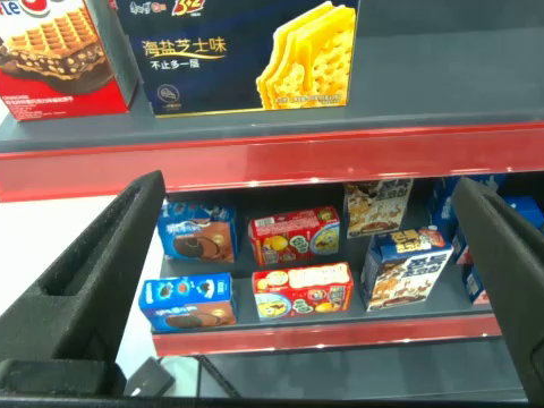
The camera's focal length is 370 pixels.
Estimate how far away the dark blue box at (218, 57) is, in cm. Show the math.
Physical span ~ 15.6 cm
Endpoints: (136, 57), (351, 57)
Span in pixels = 351 - 136 = 215 px
Distance from the camera = focal length * physical span / span in pixels = 370 * 15.6 / 215 = 26.8 cm
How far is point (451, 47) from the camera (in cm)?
36.8
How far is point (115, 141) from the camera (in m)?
0.296
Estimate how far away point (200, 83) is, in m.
0.282
